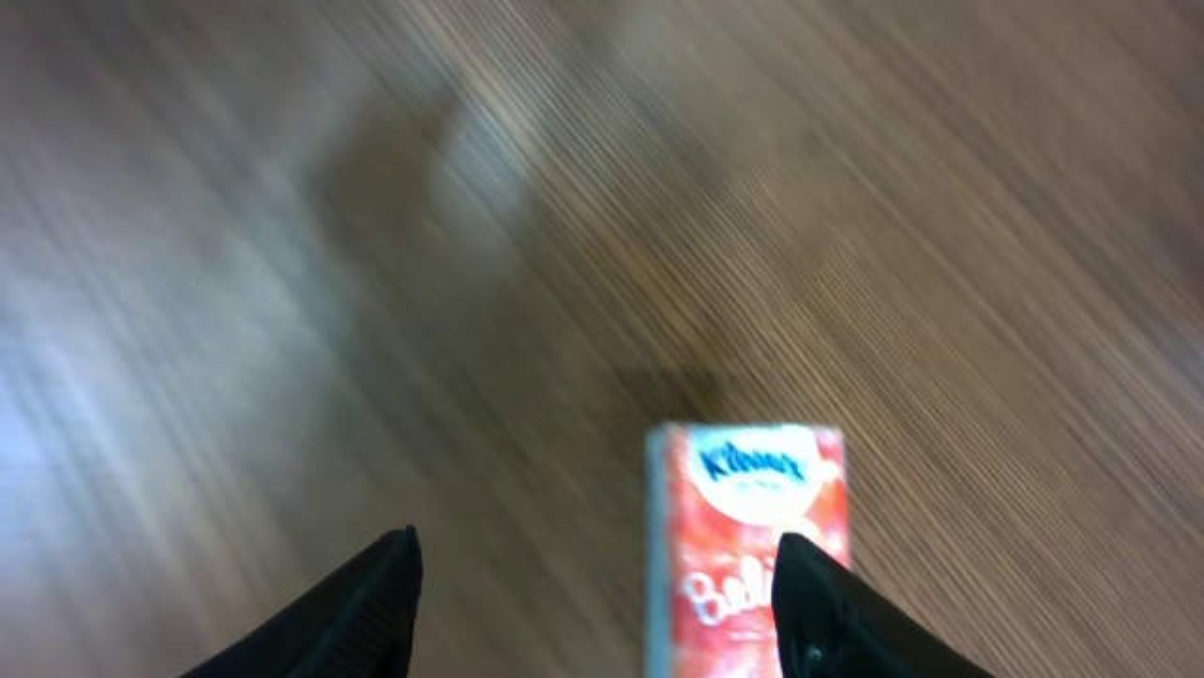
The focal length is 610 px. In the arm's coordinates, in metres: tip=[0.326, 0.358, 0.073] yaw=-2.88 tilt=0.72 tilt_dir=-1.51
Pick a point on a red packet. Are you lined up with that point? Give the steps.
Red packet: pixel (745, 481)
Spot straight below the gripper: (545, 538)
Offset right in the image ≈ 0.048 m
Offset up in the image ≈ 0.015 m
Image right, in the arm's axes = (cos(yaw), sin(yaw)) = (cos(-2.88), sin(-2.88)) = (-0.966, -0.259)
Image up, in the arm's axes = (-sin(yaw), cos(yaw)) = (0.259, -0.966)
Move = offset right × image right + offset up × image up = 0.048 × (-0.966, -0.259) + 0.015 × (0.259, -0.966) = (-0.042, -0.027) m
New position = tip + move = (0.326, 0.358) + (-0.042, -0.027) = (0.284, 0.331) m
Length of the move = √((-0.042)² + (-0.027)²) = 0.050 m
Lined up (within 0.02 m)? 0.050 ≥ 0.02, so no
